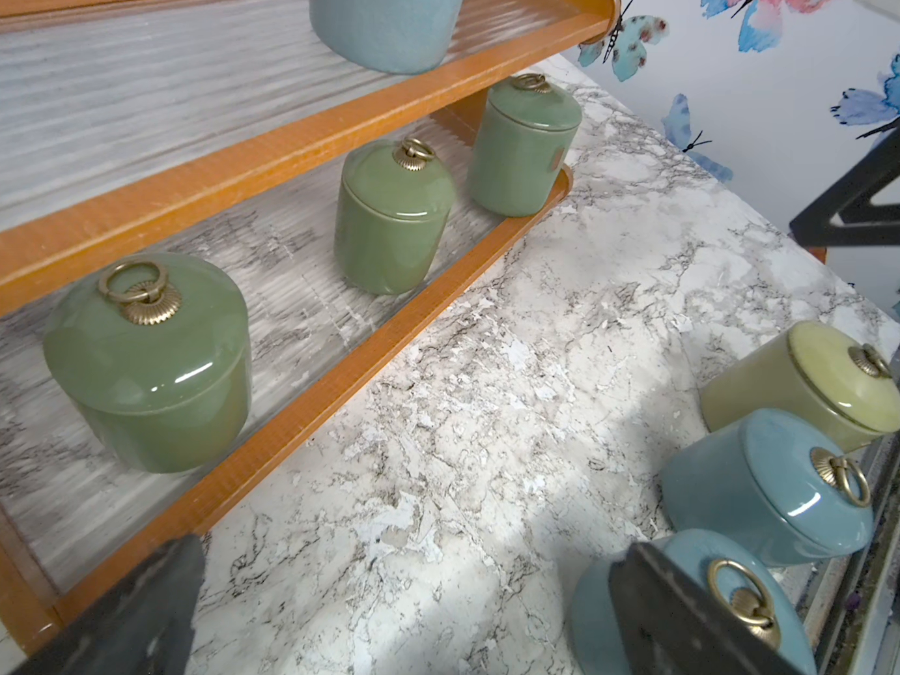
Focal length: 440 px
[request] Compared with the jaws, is the pale yellow canister seen at (820, 376) on the left or the right?
[reply] right
[request] Where is the green canister seen at (147, 332) vertically relative to where my hand is pointing, in the wrist camera image in m?
[reply] up by 0.005 m
[request] I need to know whether the pale blue canister seen at (707, 555) is less than 0.08 m from the hand's fingertips.
[reply] no
[request] How far left/right must the TCP travel to sit in line with the green canister seen at (147, 332) in m?
[reply] left by 0.097 m
